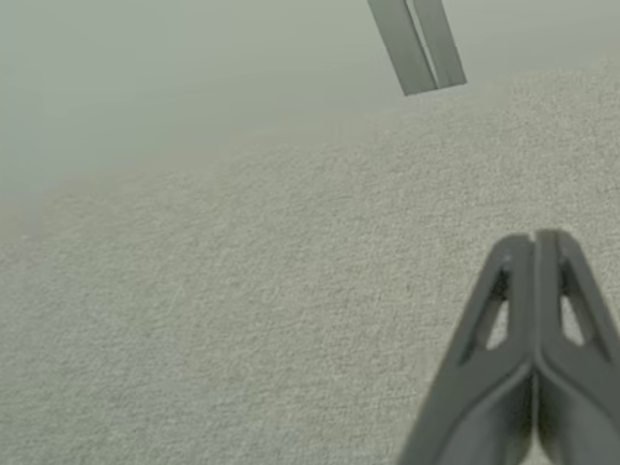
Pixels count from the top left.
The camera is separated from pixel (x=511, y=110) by 410 millimeters.
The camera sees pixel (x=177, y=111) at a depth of 943 millimeters.
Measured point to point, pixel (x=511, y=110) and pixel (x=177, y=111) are 601 millimeters apart.
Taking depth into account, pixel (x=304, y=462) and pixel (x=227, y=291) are 119 millimeters apart.
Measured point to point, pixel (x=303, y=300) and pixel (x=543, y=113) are 174 millimeters apart.
